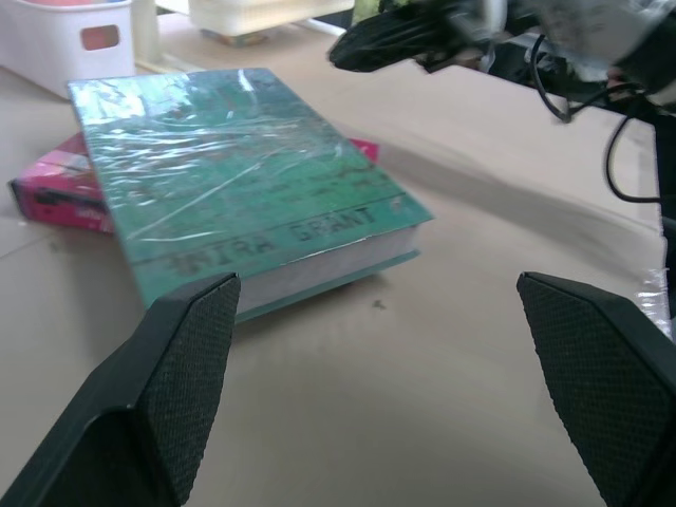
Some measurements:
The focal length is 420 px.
Input: i need the depth for the spot at (344, 233)
A rough figure will do.
Output: Roughly 23 centimetres.
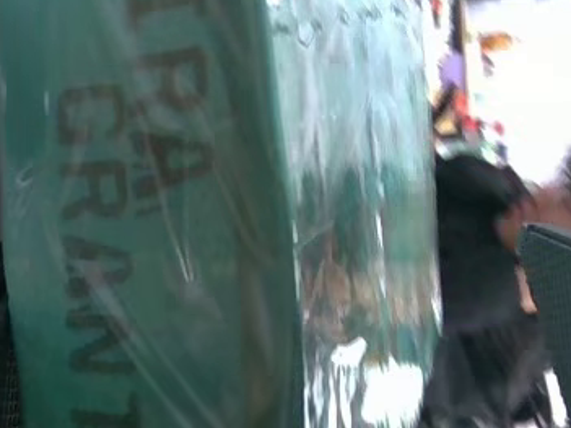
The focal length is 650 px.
Input: i need the depth for the spot at (116, 202)
A rough figure will do.
Output: Roughly 6 centimetres.
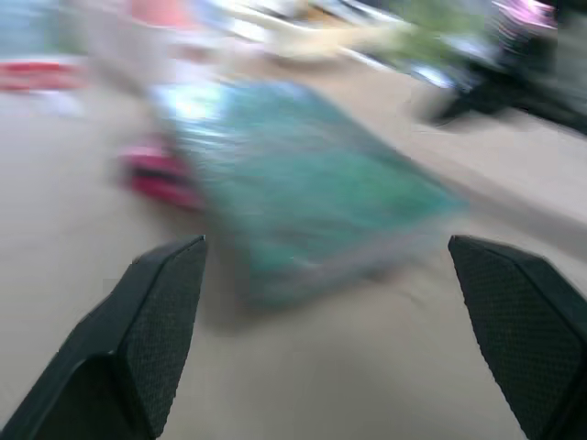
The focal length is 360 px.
Input: i need the depth for the spot at (61, 96)
A rough figure will do.
Output: Roughly 41 centimetres.
